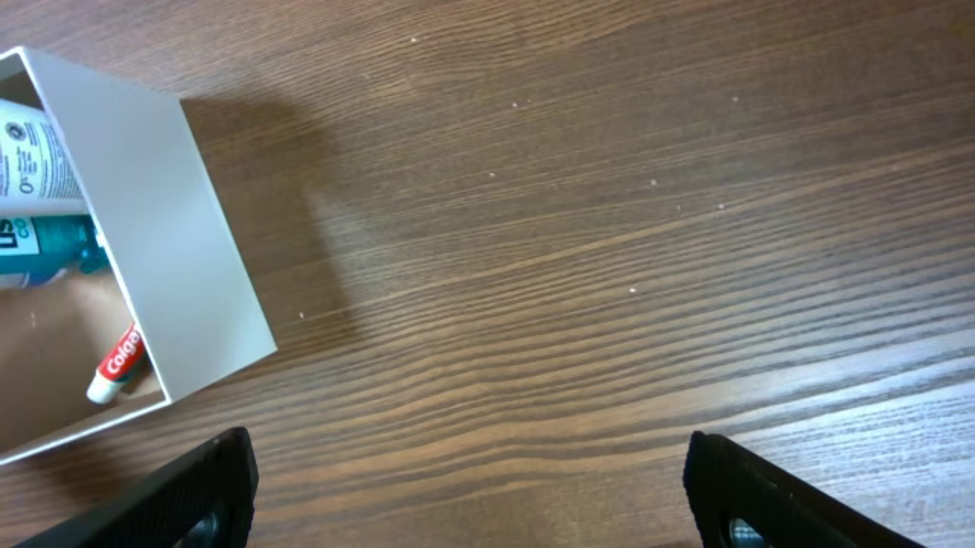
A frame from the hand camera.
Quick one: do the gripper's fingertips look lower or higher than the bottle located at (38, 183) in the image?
The gripper's fingertips are lower in the image.
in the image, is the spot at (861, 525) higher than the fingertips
No.
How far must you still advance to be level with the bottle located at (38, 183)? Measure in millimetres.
159 millimetres.
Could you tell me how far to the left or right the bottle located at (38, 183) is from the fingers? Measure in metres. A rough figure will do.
My estimate is 0.22 metres to the left.
